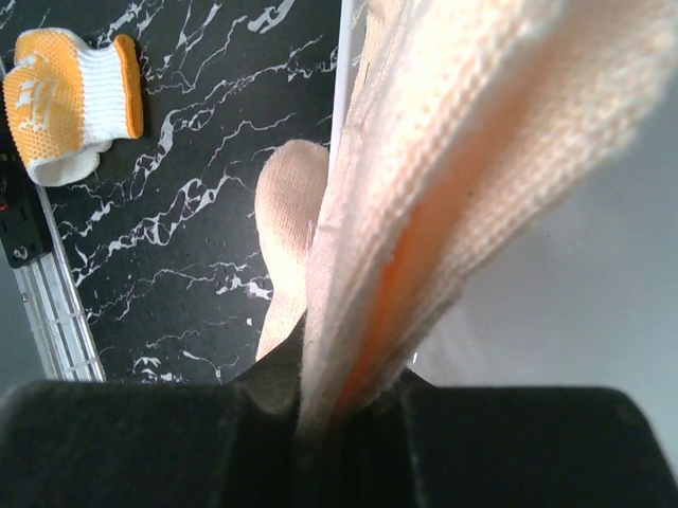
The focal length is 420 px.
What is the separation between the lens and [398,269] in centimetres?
7.0

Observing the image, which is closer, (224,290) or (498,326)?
(498,326)

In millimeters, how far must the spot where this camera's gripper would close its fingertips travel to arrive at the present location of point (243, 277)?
171

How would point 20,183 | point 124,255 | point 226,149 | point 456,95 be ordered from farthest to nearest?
point 20,183
point 124,255
point 226,149
point 456,95

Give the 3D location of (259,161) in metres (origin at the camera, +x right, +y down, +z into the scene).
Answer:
(-0.055, -0.067, 0.285)

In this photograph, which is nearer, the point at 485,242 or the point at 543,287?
the point at 485,242

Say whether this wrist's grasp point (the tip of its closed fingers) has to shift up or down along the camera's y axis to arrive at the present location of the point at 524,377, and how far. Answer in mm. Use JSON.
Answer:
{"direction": "down", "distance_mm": 45}

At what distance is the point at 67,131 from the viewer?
1.082ft

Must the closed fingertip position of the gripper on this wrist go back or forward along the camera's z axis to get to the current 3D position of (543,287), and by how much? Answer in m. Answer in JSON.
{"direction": "forward", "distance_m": 0.063}

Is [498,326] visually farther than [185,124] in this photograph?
No

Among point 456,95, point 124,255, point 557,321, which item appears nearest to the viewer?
point 456,95

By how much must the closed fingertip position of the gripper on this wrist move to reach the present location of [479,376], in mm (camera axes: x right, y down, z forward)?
(82, 47, 85)

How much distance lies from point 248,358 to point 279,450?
0.911ft

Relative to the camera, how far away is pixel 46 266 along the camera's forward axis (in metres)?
0.420

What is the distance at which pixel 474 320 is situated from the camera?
231 millimetres

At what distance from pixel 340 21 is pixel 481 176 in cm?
22.0

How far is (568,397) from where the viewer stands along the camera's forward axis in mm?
32

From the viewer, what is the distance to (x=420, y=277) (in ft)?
0.236

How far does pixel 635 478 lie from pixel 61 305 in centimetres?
49.1

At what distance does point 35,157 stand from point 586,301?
0.393 m

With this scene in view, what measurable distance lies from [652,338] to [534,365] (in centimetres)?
5.5

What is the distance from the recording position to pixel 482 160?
6.6cm

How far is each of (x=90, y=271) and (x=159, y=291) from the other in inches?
3.64

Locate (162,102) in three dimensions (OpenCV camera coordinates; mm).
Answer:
(-137, -121, 318)

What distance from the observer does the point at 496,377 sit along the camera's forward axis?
230 mm

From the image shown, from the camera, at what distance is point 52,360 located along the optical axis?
429 millimetres

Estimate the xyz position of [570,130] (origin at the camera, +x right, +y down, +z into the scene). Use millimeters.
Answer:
(34, -19, 61)
